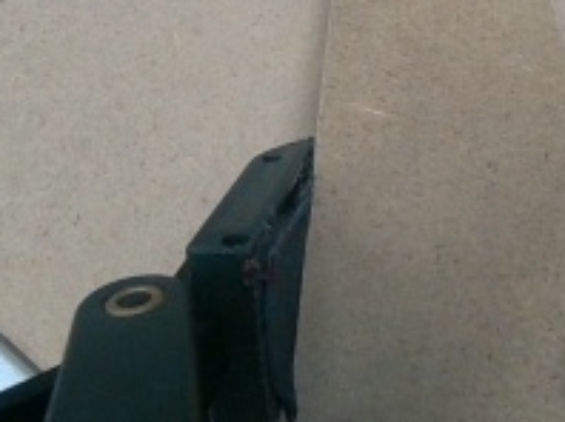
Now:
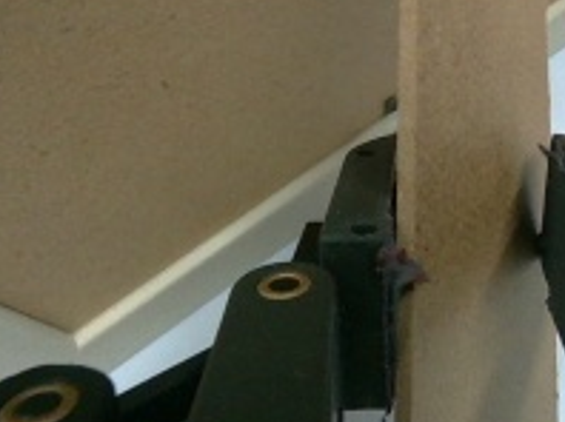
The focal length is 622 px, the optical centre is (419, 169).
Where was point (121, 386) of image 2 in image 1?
hidden
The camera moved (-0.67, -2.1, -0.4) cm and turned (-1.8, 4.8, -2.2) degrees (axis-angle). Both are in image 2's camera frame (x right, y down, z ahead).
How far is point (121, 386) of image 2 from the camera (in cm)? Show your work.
Same point in image 1: hidden, so can't triangulate
Depth ~ 17.6 cm
